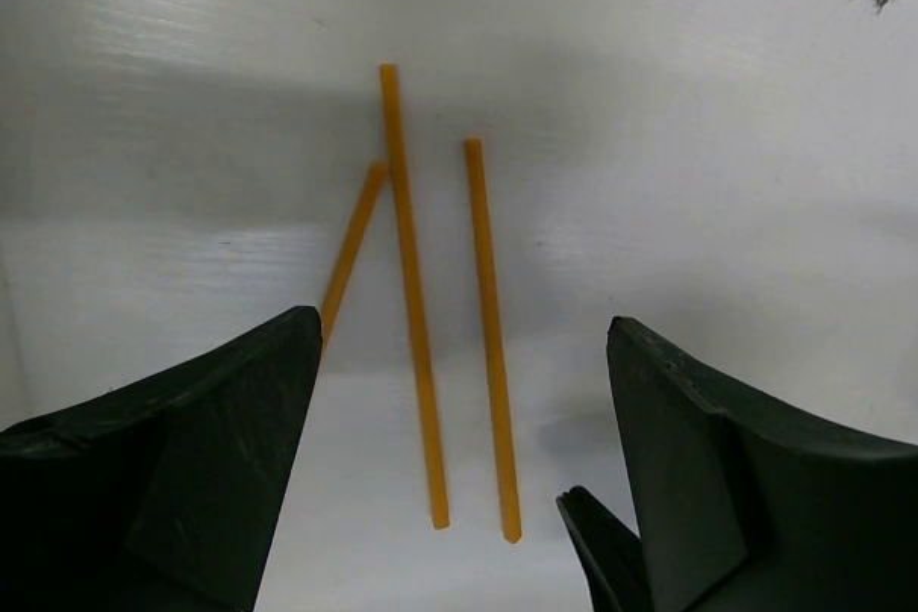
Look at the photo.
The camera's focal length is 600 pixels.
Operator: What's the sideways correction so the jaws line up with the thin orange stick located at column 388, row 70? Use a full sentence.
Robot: The side-to-side move that centers the gripper on the thin orange stick located at column 388, row 70 is 20 mm left.
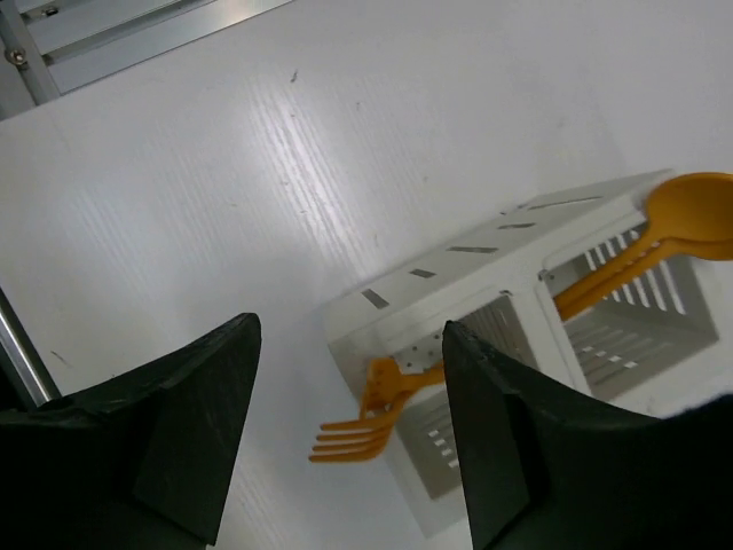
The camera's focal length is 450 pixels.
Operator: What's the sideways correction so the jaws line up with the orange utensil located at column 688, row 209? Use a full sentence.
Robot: The side-to-side move that centers the gripper on the orange utensil located at column 688, row 209 is 157 mm right.
